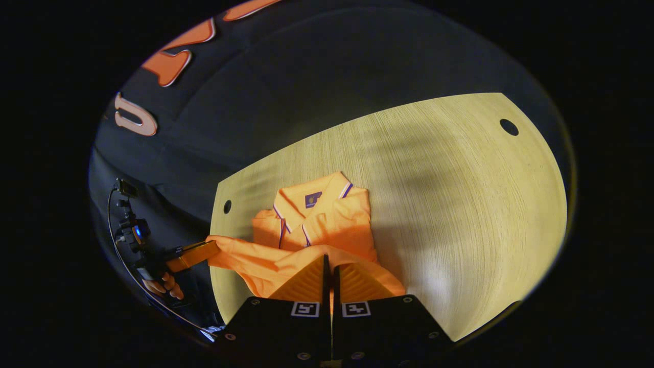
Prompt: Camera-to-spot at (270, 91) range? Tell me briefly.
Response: Roughly 9.6in from the viewpoint.

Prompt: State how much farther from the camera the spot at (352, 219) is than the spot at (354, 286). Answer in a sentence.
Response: The spot at (352, 219) is 6.4in farther back.

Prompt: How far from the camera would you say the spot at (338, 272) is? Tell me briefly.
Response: Close to 4.4in.

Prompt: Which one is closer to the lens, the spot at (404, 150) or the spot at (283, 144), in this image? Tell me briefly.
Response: The spot at (404, 150), it seems.

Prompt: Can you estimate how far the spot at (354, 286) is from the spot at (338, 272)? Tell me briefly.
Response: Somewhere around 0.9in.

